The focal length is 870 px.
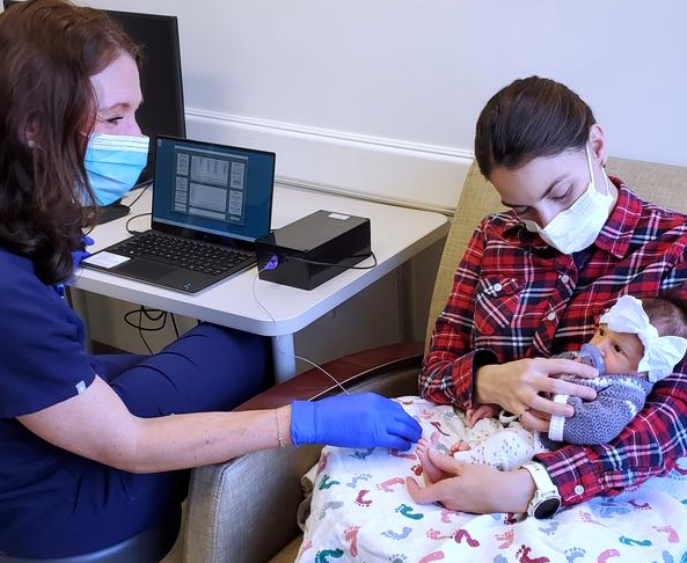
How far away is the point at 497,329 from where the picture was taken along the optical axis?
57.2 inches

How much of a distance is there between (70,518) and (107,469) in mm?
87

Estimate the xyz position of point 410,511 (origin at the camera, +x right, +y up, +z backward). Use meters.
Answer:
(0.09, -0.33, -1.23)

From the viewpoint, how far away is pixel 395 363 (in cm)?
164

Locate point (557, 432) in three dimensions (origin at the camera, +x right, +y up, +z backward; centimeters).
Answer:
(31, -22, -124)

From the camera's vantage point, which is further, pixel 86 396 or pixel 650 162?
pixel 650 162

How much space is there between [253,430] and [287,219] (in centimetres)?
76

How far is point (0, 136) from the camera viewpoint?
113 centimetres

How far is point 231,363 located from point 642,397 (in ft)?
2.37

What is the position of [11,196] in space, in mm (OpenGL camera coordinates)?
(-437, 112, -1148)

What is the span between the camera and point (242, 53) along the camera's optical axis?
2.19 metres

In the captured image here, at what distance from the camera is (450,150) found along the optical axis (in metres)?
1.95

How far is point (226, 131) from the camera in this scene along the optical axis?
2265 millimetres

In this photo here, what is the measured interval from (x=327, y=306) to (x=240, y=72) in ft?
2.88

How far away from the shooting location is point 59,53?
1148mm

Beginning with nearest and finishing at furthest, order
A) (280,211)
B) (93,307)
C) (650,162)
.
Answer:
(650,162) < (280,211) < (93,307)

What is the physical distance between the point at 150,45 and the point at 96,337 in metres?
1.07

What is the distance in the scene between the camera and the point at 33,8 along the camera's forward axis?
3.88 feet

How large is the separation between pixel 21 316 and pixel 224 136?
1.25 metres

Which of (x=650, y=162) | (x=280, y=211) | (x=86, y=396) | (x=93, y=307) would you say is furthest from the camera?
(x=93, y=307)

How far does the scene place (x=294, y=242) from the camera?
65.5 inches

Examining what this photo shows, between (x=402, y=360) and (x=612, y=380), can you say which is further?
(x=402, y=360)
